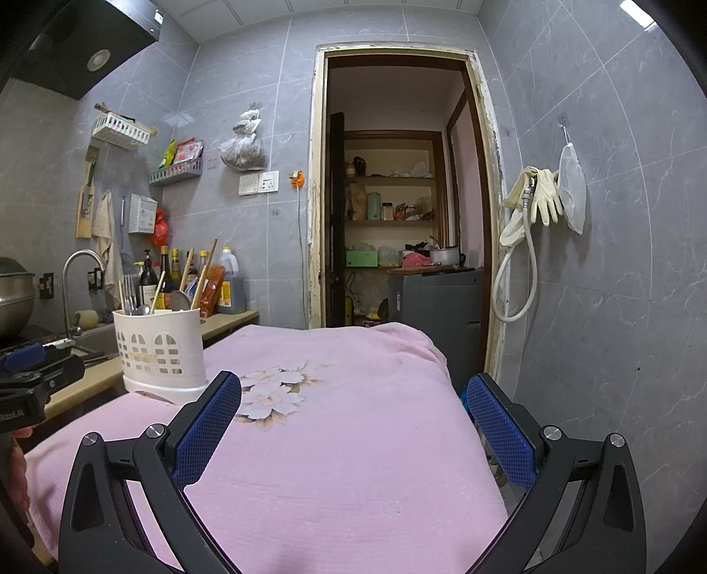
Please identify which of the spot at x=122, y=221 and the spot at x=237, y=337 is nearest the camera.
The spot at x=237, y=337
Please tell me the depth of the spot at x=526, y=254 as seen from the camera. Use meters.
Roughly 0.89 meters
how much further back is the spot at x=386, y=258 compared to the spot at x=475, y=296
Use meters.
Roughly 0.88 meters
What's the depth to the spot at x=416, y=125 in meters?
Roughly 2.01 meters
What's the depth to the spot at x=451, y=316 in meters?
Roughly 1.33 meters
